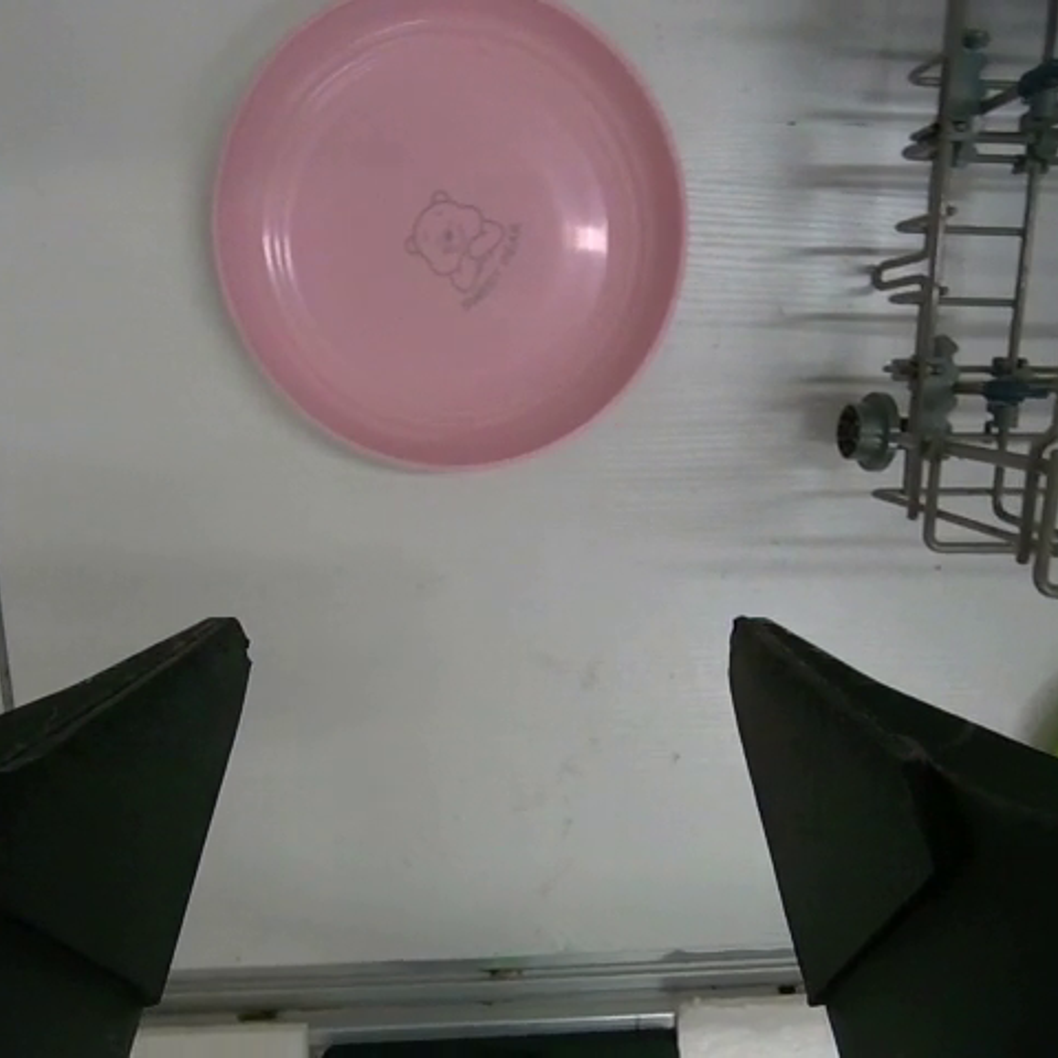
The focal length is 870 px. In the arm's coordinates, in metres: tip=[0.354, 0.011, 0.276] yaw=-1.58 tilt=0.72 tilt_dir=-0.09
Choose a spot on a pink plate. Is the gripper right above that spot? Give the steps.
Pink plate: pixel (452, 199)
Going straight down, the gripper lands at: (465, 481)
Offset right in the image ≈ -0.004 m
Offset up in the image ≈ 0.125 m
Image right, in the arm's axes = (cos(yaw), sin(yaw)) = (cos(-1.58), sin(-1.58)) = (-0.009, -1.000)
Image up, in the arm's axes = (-sin(yaw), cos(yaw)) = (1.000, -0.009)
Move = offset right × image right + offset up × image up = -0.004 × (-0.009, -1.000) + 0.125 × (1.000, -0.009) = (0.125, 0.003) m
New position = tip + move = (0.354, 0.011) + (0.125, 0.003) = (0.479, 0.014) m
Length of the move = √(0.125² + 0.003²) = 0.125 m
Lined up (within 0.02 m)? 0.125 ≥ 0.02, so no
